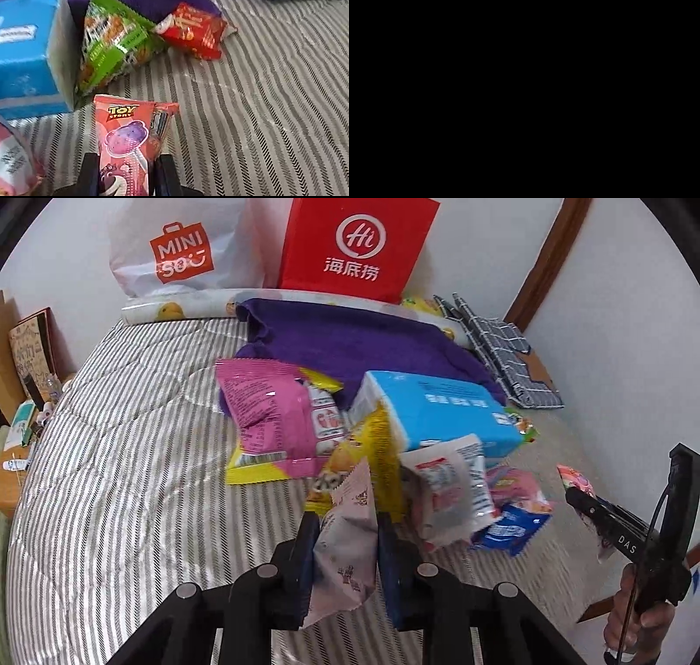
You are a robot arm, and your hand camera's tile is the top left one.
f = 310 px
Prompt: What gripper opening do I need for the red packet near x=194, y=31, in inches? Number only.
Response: 1.8

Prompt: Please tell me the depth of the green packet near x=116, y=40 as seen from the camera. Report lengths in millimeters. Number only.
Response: 192

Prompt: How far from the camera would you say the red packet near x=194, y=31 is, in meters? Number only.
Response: 0.220

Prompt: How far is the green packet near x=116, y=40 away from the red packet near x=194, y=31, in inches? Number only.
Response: 2.5

